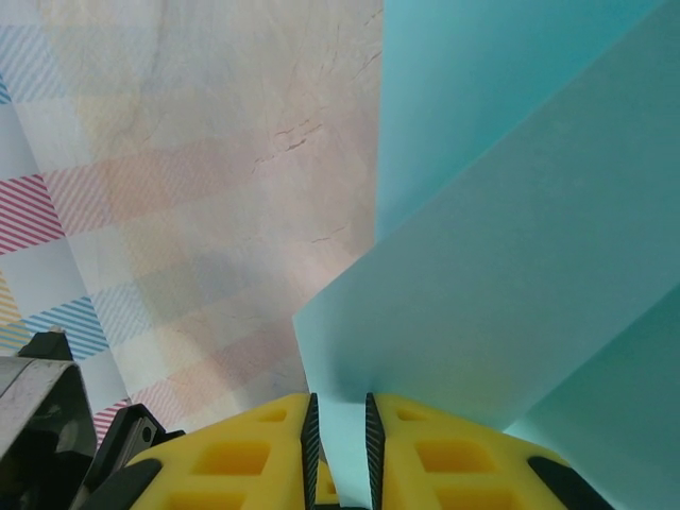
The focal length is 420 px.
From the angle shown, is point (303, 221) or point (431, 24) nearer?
point (431, 24)

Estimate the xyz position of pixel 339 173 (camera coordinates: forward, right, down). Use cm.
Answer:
(10.5, 0.1, -2.1)

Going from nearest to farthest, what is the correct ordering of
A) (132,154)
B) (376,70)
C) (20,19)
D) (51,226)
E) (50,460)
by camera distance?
(376,70) → (50,460) → (132,154) → (20,19) → (51,226)

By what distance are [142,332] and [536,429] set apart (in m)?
0.343

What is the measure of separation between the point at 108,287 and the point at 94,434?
1.023 ft

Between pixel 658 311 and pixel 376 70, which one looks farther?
pixel 376 70

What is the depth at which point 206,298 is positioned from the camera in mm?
209

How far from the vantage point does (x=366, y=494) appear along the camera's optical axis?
127mm

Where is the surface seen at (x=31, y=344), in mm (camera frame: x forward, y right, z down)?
(122, -90, 26)

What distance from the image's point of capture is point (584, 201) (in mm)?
61

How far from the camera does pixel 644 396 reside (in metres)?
0.068

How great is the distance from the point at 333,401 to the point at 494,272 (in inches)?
2.42

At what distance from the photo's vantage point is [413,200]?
8.9 centimetres

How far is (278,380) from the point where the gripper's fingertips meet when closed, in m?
0.091

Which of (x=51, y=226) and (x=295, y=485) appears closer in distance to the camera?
(x=295, y=485)

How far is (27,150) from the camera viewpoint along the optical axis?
1.675 ft

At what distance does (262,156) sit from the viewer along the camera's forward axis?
12.8 centimetres

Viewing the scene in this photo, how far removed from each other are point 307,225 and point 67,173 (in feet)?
1.136

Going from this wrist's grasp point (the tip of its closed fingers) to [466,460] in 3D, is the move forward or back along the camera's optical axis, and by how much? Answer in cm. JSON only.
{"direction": "back", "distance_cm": 2.4}

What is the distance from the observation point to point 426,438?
0.069 metres

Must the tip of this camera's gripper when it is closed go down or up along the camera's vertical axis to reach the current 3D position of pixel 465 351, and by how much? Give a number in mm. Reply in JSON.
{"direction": "up", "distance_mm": 17}

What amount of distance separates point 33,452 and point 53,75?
0.930ft

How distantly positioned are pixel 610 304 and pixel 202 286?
7.09 inches

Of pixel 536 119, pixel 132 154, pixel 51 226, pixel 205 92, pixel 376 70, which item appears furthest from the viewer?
pixel 51 226

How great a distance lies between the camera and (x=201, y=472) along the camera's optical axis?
2.53 inches

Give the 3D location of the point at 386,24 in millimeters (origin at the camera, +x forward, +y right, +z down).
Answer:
(81, 10, -45)

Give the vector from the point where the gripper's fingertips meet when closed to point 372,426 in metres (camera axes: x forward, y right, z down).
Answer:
(-0.011, 0.006, -0.002)
